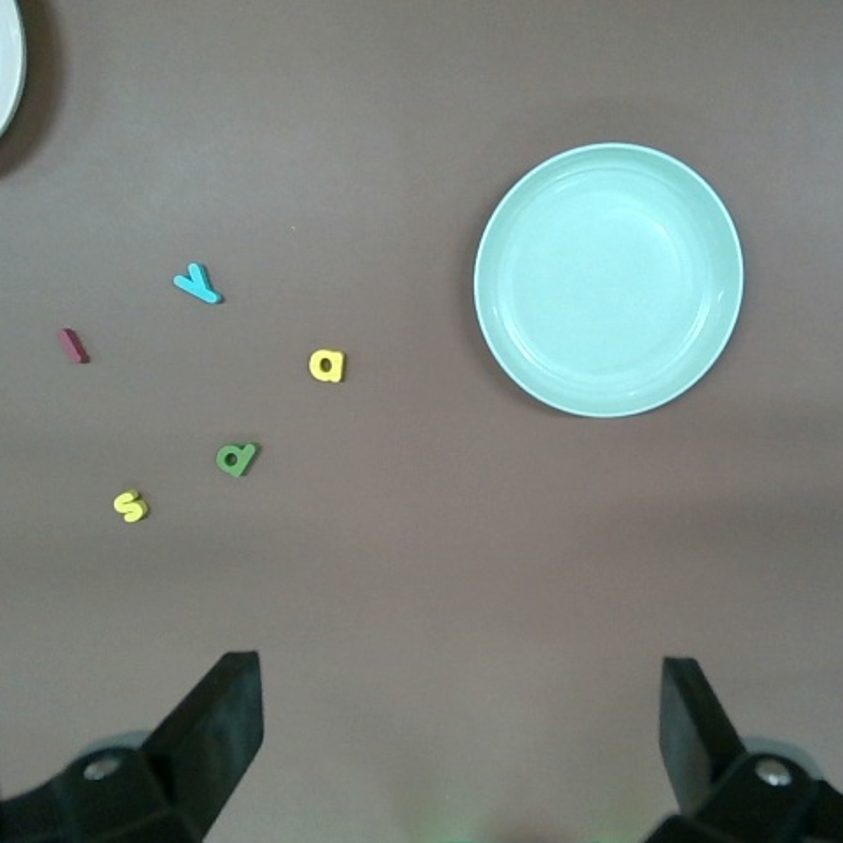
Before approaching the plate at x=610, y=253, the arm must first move 0.089 metres right and 0.147 metres up.
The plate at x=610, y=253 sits 0.516 metres from the camera.
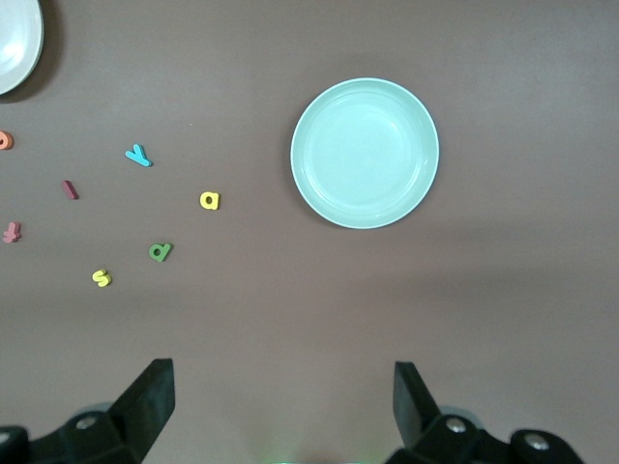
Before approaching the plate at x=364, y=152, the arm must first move 0.087 metres right and 0.130 metres up.
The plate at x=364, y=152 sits 0.520 metres from the camera.
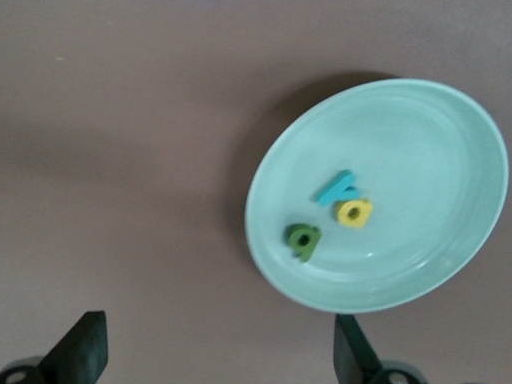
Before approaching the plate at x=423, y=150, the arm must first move 0.145 metres right and 0.068 metres up.
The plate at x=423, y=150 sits 0.293 metres from the camera.
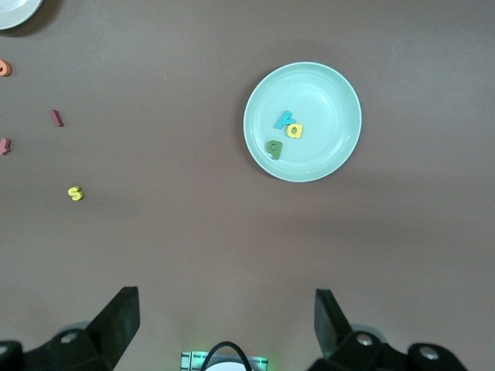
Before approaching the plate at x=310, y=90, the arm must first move 0.117 metres right and 0.181 metres up.
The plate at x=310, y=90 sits 0.504 metres from the camera.
